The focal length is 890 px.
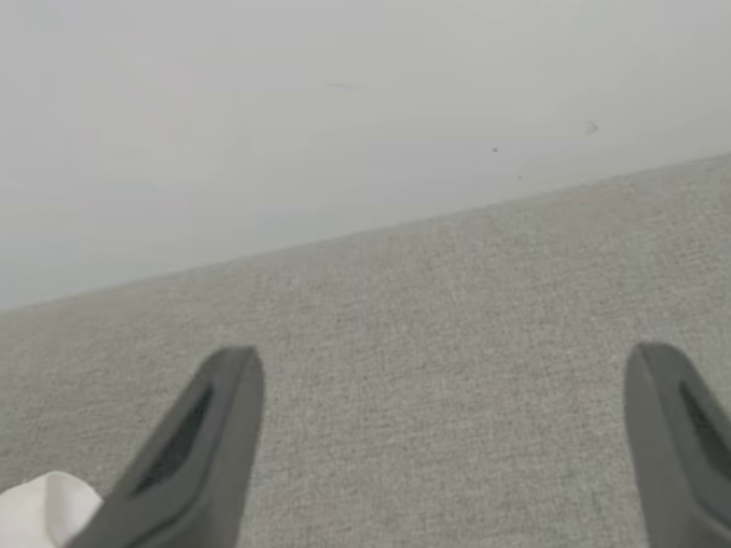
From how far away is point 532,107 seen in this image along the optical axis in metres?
0.562

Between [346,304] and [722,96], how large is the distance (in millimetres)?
332

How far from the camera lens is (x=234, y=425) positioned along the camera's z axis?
0.330ft

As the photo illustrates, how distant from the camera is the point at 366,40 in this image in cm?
53.2

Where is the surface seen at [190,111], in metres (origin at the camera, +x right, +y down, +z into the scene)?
(-0.106, -0.100, 0.551)

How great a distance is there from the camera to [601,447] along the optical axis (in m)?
0.273

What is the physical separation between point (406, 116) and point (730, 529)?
50.0 centimetres

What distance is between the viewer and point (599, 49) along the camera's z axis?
0.543m

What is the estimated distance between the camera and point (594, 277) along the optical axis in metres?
0.352

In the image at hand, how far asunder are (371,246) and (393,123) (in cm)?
17.1

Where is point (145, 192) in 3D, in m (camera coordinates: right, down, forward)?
(-0.140, -0.053, 0.581)

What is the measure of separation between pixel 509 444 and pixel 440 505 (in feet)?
0.101

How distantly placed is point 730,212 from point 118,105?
358 millimetres

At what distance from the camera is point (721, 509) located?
0.079 meters

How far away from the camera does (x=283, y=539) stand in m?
0.273

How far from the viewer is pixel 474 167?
58.4 centimetres

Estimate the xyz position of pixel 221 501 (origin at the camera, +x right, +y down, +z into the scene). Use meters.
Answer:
(-0.015, 0.023, 0.094)

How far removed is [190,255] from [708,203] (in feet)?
1.144
